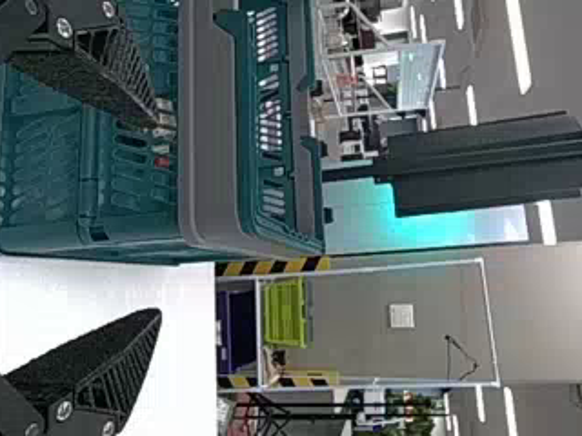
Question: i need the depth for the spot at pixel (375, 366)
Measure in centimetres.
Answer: 215.8 centimetres.

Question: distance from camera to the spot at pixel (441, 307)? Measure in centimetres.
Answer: 211.3 centimetres.

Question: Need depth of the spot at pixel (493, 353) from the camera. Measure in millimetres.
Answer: 1797 millimetres.

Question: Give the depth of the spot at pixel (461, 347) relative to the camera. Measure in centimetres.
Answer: 193.1 centimetres.

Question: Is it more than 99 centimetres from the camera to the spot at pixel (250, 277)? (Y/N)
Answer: Y.

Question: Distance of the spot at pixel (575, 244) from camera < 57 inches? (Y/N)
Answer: N.

